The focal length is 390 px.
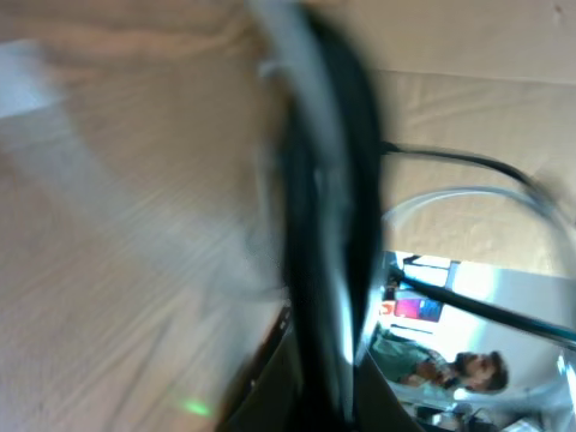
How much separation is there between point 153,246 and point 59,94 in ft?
0.384

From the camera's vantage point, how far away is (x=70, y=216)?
207 mm

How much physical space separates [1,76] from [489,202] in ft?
2.747

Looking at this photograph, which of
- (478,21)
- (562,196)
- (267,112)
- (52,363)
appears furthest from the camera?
(562,196)

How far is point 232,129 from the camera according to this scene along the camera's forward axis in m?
0.361

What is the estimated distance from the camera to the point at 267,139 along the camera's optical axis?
1.458 feet

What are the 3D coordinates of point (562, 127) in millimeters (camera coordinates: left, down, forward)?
(-519, -168, 691)

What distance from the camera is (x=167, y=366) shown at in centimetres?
31.8

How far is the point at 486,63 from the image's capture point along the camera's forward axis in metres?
0.690

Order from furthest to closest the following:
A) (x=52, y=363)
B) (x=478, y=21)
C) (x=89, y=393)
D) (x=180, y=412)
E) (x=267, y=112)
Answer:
(x=478, y=21) > (x=267, y=112) > (x=180, y=412) > (x=89, y=393) > (x=52, y=363)

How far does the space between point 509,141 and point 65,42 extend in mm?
771

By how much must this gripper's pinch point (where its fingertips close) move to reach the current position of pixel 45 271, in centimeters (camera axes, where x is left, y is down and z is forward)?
(12.5, -0.7, 10.4)

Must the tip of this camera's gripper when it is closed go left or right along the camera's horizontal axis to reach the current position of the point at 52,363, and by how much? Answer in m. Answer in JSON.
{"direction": "left", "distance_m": 0.129}

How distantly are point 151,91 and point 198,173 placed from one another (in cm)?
8.1

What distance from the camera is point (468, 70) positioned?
705 mm

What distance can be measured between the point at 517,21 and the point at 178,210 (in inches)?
26.92

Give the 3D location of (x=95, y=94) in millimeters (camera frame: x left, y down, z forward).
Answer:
(99, -63, 209)

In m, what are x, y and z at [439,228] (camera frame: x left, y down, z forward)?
(-0.345, 0.029, 0.860)

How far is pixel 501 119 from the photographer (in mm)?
721

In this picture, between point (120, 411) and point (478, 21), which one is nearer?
point (120, 411)

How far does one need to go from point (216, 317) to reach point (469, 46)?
0.648 meters

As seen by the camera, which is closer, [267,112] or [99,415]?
[99,415]

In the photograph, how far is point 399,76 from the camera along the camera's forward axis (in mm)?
751

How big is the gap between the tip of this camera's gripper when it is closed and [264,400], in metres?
0.033

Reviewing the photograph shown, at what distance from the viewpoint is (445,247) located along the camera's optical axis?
0.873 metres

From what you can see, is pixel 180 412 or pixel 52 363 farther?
pixel 180 412

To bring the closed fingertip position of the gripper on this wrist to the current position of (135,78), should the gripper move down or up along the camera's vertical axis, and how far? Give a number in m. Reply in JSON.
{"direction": "up", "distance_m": 0.114}
